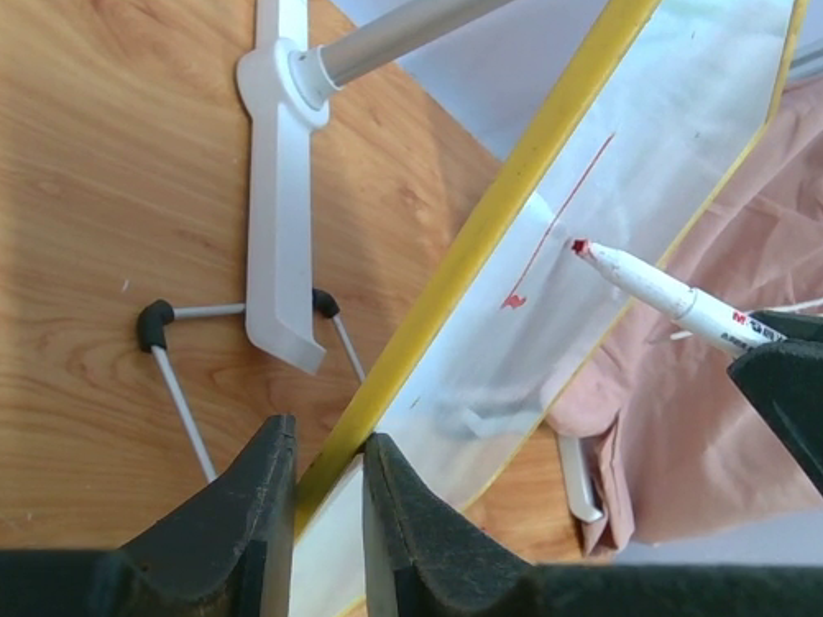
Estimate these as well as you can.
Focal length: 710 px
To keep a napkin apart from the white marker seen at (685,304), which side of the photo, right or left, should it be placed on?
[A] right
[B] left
[B] left
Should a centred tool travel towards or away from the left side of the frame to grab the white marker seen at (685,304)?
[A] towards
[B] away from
[B] away from
